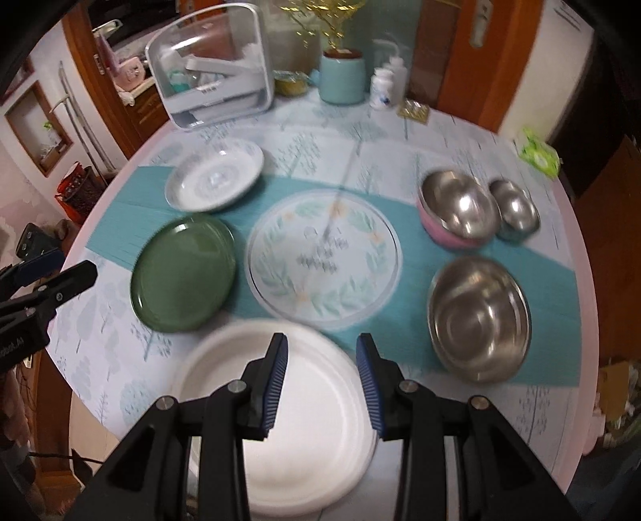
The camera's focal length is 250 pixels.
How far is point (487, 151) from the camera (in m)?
0.413
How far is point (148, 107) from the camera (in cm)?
88.0
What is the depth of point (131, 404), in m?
0.224
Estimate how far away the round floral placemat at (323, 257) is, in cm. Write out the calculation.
Physical span ~ 20.5 cm
Edges: (250, 236), (399, 280)
Span in pixels = sqrt((399 - 250)**2 + (280 - 236)**2) = 155 px
Distance = focal length * physical span / span in pixels = 250 * 20.5 / 155 = 33.1 cm
